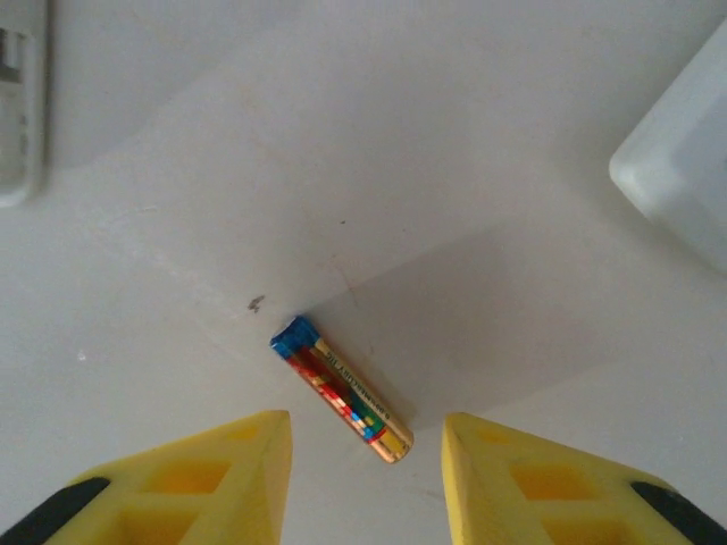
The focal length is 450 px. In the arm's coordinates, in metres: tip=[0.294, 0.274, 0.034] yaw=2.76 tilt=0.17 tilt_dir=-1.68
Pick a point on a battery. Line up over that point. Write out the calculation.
Battery: pixel (299, 343)
Where the gripper would land: (369, 405)
Error right in the picture ≈ -0.016 m
Error up in the picture ≈ 0.015 m
Picture right, in the arm's axes = (cos(yaw), sin(yaw)) = (cos(2.76), sin(2.76)) = (-0.928, 0.372)
Picture up, in the arm's axes = (-sin(yaw), cos(yaw)) = (-0.372, -0.928)
Move = error right × picture right + error up × picture up = -0.016 × (-0.928, 0.372) + 0.015 × (-0.372, -0.928) = (0.009, -0.020) m
Target = tip + move = (0.294, 0.274) + (0.009, -0.020) = (0.303, 0.254) m
Length of the move = √(0.009² + (-0.020)²) = 0.022 m
Lined up already (within 0.02 m)? 0.022 ≥ 0.02, so no
